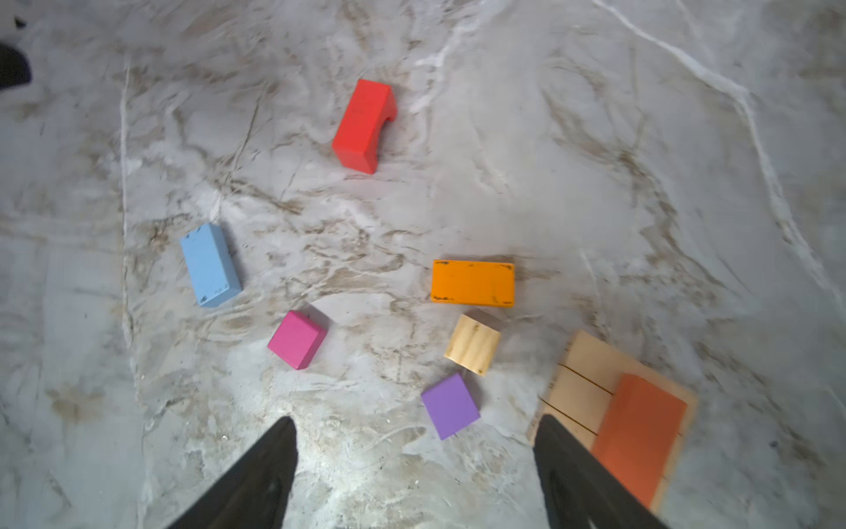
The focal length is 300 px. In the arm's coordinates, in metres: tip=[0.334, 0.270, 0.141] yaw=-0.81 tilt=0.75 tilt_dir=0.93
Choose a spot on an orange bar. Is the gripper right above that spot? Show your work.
Orange bar: at (639, 430)
Spot straight below the gripper: (437, 389)
Offset right in the image ≈ 0.113 m
Offset up in the image ≈ -0.018 m
Image right, in the arm's axes = (cos(yaw), sin(yaw)) = (cos(-0.81), sin(-0.81)) = (0.689, -0.724)
Image up, in the arm's axes = (-sin(yaw), cos(yaw)) = (0.724, 0.689)
Move = offset right × image right + offset up × image up = 0.113 × (0.689, -0.724) + (-0.018) × (0.724, 0.689) = (0.065, -0.094) m
New position = tip + move = (0.334, 0.270) + (0.065, -0.094) = (0.399, 0.176) m
Distance to move = √(0.065² + (-0.094)²) = 0.114 m
Lined up (within 0.02 m)? 0.114 ≥ 0.02, so no
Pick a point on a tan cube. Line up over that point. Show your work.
Tan cube: at (474, 342)
Spot straight below the gripper: (437, 389)
Offset right in the image ≈ 0.025 m
Offset up in the image ≈ 0.027 m
Image right, in the arm's axes = (cos(yaw), sin(yaw)) = (cos(-0.81), sin(-0.81)) = (0.689, -0.724)
Image up, in the arm's axes = (-sin(yaw), cos(yaw)) = (0.724, 0.689)
Move = offset right × image right + offset up × image up = 0.025 × (0.689, -0.724) + 0.027 × (0.724, 0.689) = (0.037, 0.001) m
New position = tip + move = (0.334, 0.270) + (0.037, 0.001) = (0.371, 0.271) m
Distance to move = √(0.037² + 0.001²) = 0.037 m
Lined up already (within 0.02 m)? 0.037 ≥ 0.02, so no
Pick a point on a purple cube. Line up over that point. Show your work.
Purple cube: at (447, 401)
Spot straight below the gripper: (437, 389)
Offset right in the image ≈ 0.006 m
Offset up in the image ≈ -0.007 m
Image right, in the arm's axes = (cos(yaw), sin(yaw)) = (cos(-0.81), sin(-0.81)) = (0.689, -0.724)
Image up, in the arm's axes = (-sin(yaw), cos(yaw)) = (0.724, 0.689)
Move = offset right × image right + offset up × image up = 0.006 × (0.689, -0.724) + (-0.007) × (0.724, 0.689) = (-0.001, -0.009) m
New position = tip + move = (0.334, 0.270) + (-0.001, -0.009) = (0.333, 0.261) m
Distance to move = √((-0.001)² + (-0.009)²) = 0.009 m
Lined up already (within 0.02 m)? 0.009 < 0.02, so yes
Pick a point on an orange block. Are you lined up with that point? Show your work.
Orange block: at (465, 281)
Spot straight below the gripper: (437, 389)
Offset right in the image ≈ 0.021 m
Offset up in the image ≈ 0.067 m
Image right, in the arm's axes = (cos(yaw), sin(yaw)) = (cos(-0.81), sin(-0.81)) = (0.689, -0.724)
Image up, in the arm's axes = (-sin(yaw), cos(yaw)) = (0.724, 0.689)
Move = offset right × image right + offset up × image up = 0.021 × (0.689, -0.724) + 0.067 × (0.724, 0.689) = (0.063, 0.031) m
New position = tip + move = (0.334, 0.270) + (0.063, 0.031) = (0.397, 0.301) m
Distance to move = √(0.063² + 0.031²) = 0.070 m
Lined up (within 0.02 m)? 0.070 ≥ 0.02, so no
